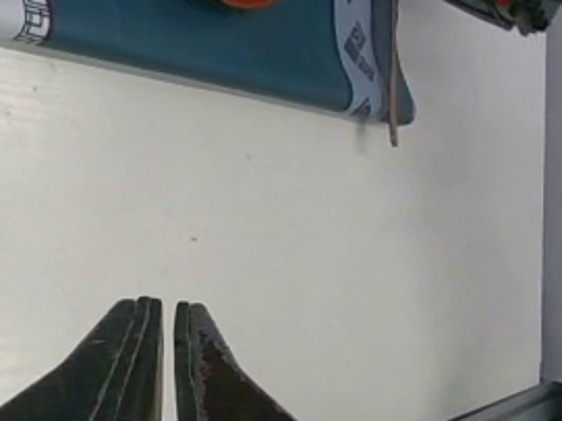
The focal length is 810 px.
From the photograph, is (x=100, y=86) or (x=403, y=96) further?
(x=403, y=96)

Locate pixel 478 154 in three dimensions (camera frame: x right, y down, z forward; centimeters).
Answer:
(16.3, -4.7, 70.1)

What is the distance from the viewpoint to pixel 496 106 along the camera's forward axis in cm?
73.4

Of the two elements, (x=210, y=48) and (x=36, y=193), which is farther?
(x=210, y=48)

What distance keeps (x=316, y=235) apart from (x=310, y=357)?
74 mm

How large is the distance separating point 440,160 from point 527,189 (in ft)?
0.633

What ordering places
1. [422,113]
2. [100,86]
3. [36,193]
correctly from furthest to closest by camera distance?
[422,113] > [100,86] > [36,193]

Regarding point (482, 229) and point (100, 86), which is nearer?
point (100, 86)

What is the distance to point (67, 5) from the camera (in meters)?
0.322

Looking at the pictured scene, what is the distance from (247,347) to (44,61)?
7.73 inches

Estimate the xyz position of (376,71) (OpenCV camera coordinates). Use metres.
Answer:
(0.061, -0.091, 0.542)

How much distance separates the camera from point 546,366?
0.878 metres

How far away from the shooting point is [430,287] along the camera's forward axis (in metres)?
0.629

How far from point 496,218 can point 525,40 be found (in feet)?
0.591

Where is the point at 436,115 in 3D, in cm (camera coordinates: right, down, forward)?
(11.6, -7.2, 63.5)

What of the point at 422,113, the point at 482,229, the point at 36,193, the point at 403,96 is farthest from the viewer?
the point at 482,229

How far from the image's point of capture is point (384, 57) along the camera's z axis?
555 millimetres

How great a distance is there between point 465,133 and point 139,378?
598 mm

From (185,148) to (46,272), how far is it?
103 millimetres

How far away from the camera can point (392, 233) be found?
0.578 metres

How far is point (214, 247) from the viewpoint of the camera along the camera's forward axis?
420 mm

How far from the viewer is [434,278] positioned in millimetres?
636

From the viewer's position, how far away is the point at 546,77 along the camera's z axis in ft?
2.752
